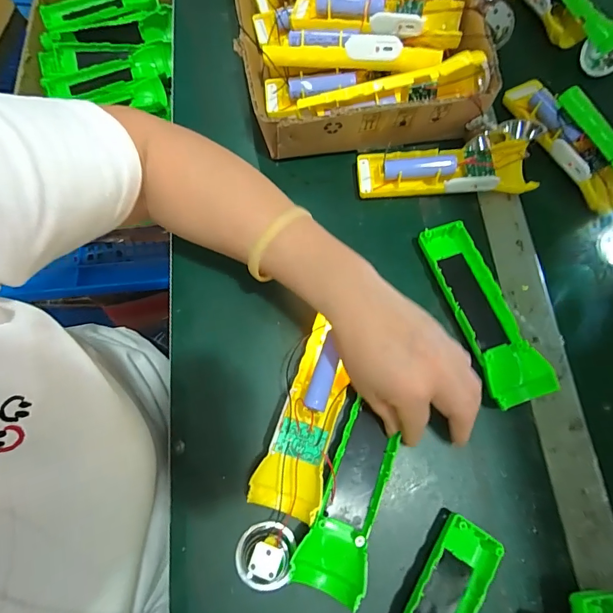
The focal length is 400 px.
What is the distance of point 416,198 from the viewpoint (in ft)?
1.274

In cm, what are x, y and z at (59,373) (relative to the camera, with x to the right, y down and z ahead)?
(-12.1, 3.2, 19.5)

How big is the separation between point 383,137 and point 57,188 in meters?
0.290

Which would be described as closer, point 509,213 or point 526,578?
point 526,578

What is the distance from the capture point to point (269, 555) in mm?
276

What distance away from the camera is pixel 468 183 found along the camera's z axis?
1.205ft

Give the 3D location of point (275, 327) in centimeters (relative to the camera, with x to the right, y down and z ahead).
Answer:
(-2.8, 1.9, 35.1)

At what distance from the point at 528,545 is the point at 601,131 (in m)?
0.365

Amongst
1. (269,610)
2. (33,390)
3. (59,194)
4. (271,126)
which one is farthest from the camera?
(271,126)

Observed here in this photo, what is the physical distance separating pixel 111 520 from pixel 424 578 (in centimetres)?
20.9

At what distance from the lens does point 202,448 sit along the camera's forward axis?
320 mm

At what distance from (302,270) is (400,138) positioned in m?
0.210

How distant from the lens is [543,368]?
0.322 metres

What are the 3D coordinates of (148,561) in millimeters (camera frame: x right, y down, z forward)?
(-120, 194, 304)

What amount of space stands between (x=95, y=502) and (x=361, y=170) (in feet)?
1.104

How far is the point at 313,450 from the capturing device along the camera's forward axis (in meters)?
0.296

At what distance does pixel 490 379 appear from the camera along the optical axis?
1.037 feet

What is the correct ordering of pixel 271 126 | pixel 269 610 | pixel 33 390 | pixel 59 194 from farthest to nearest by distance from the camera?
1. pixel 271 126
2. pixel 269 610
3. pixel 59 194
4. pixel 33 390

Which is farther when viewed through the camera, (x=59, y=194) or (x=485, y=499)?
(x=485, y=499)

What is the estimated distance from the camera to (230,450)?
0.319 meters

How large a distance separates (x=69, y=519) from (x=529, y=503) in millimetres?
316

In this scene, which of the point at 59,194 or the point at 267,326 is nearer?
the point at 59,194

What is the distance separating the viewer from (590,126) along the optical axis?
1.229 ft
